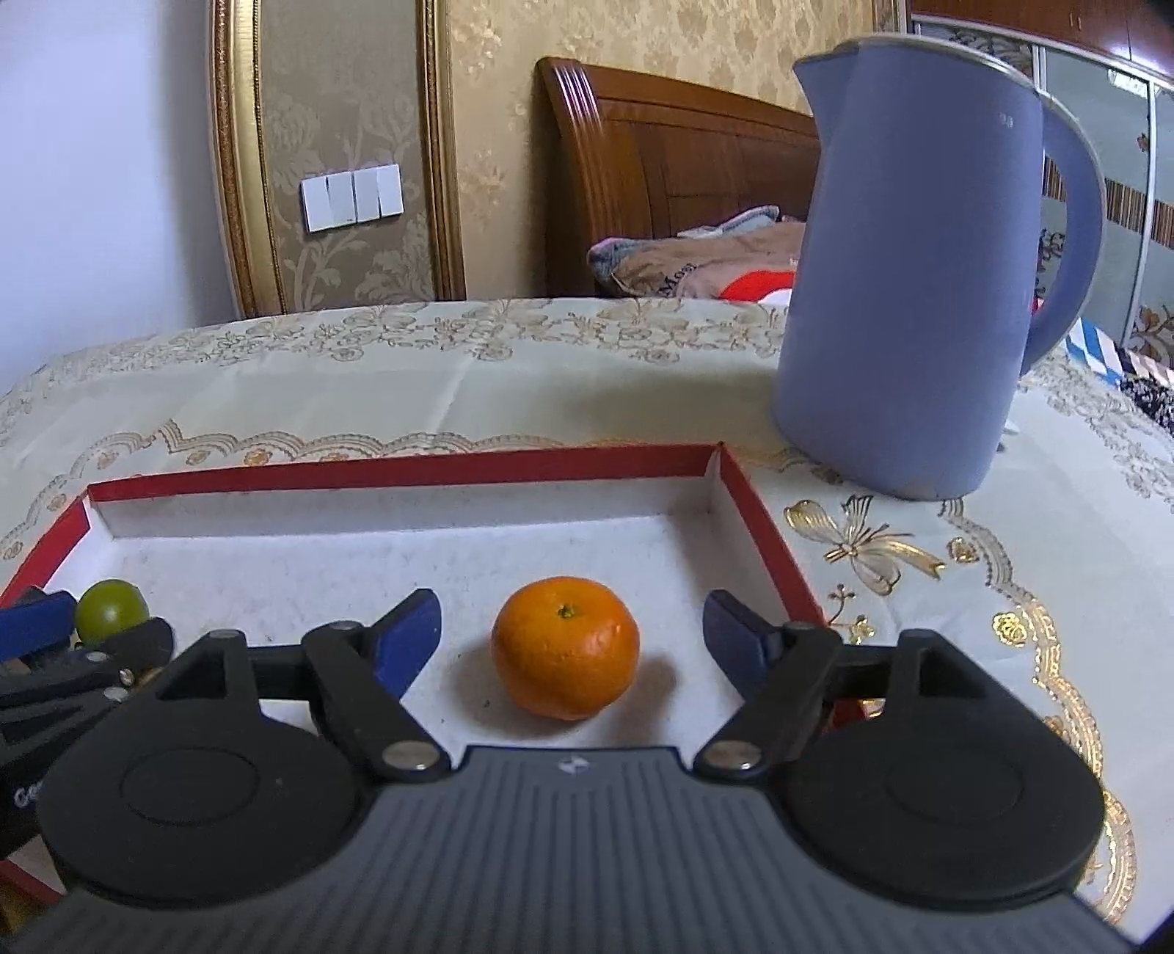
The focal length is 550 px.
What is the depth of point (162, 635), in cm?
14.3
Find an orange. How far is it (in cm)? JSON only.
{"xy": [564, 641], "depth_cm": 14.1}
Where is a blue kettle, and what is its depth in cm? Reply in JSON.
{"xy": [910, 336], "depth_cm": 21.7}
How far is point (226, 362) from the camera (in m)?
0.415
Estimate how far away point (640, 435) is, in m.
0.296
